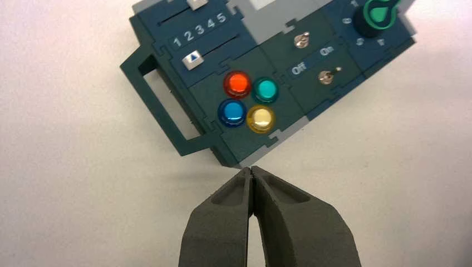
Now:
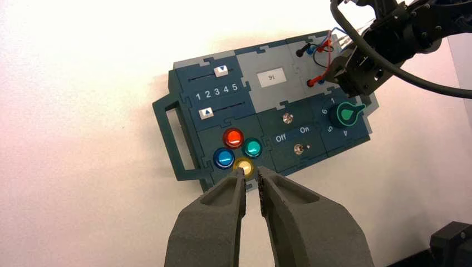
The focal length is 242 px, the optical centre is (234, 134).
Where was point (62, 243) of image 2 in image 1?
[109, 178]
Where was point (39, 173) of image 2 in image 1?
[96, 96]
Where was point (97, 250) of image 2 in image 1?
[145, 194]
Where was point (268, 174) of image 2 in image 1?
on the gripper
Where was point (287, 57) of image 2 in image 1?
out of view
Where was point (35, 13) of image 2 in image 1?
out of view
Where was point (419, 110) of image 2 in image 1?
out of view
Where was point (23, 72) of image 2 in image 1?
out of view
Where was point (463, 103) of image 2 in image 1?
out of view
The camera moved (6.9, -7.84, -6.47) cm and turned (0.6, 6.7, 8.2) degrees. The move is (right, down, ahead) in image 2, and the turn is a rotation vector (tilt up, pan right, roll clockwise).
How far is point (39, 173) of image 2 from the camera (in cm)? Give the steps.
Same point in image 1: (96, 96)
Lens distortion: small
Without the rotation = (96, 96) rotated by (-0.6, -6.7, -8.2) degrees = (52, 119)
Parallax in y = 119 - 173 = -54 px
Pixels from centre = 119 - 134 = -15 px
Depth = (focal length × move down - pixels from centre × move ahead) / parallax = (242 × (-7.84) - (-15) × (-6.47)) / (-54) = (-1897.28 - 97.05) / (-54) = -1994.33 / (-54) = 36.9 cm
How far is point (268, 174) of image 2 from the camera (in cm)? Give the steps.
Same point in image 1: it moves with the camera, so can't triangulate
Depth ≈ 12.3 cm
